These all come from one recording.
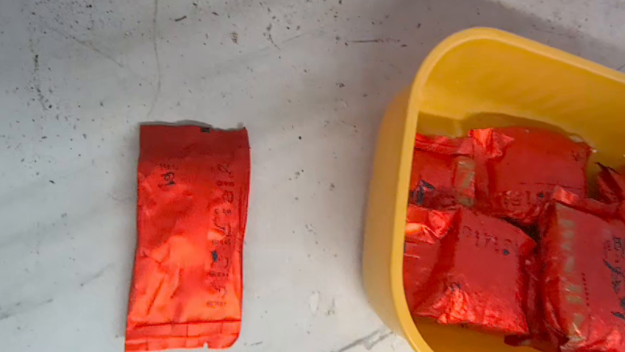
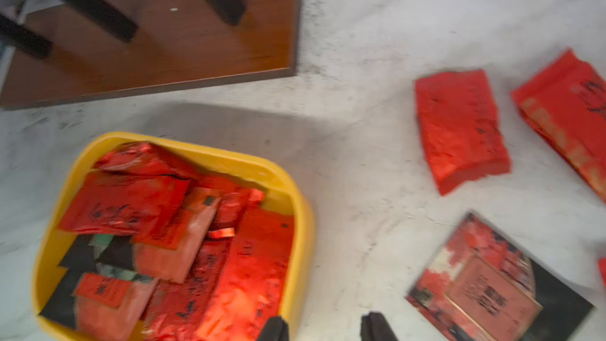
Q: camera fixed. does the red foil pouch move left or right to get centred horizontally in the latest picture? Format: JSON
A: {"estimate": "right"}
